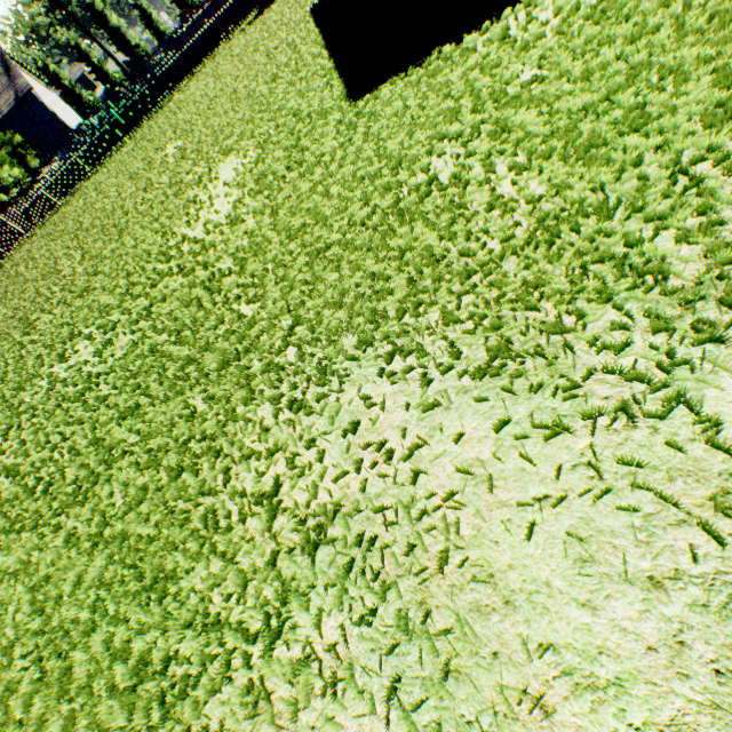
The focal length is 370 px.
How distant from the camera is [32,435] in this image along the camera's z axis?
17.1ft

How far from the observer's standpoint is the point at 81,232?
11867mm

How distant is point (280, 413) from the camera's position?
9.59ft

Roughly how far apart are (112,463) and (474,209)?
417 cm

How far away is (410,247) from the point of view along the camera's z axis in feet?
10.0

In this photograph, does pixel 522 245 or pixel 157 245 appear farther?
pixel 157 245

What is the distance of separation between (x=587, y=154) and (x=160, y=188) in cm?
988

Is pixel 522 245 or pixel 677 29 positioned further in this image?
pixel 677 29

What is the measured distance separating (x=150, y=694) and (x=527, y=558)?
2367 millimetres

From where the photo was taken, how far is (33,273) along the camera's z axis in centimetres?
1258

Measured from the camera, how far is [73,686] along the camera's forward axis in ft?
8.32

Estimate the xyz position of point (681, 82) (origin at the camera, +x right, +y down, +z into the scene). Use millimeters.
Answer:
(2132, -1915, 2477)

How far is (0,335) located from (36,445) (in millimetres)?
7848

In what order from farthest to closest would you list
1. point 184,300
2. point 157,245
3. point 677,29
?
point 157,245 > point 184,300 > point 677,29

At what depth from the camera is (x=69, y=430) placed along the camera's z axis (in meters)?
4.67

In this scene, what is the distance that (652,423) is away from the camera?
167 centimetres

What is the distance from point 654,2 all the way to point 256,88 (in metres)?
9.10

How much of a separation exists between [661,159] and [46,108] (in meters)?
63.6

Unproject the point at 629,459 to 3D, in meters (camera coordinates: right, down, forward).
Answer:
(1.13, 0.40, 1.58)

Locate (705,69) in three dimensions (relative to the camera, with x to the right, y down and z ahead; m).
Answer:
(2.24, -1.96, 2.42)

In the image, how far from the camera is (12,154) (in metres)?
29.7

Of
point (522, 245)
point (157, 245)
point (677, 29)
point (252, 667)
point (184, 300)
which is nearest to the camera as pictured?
point (252, 667)
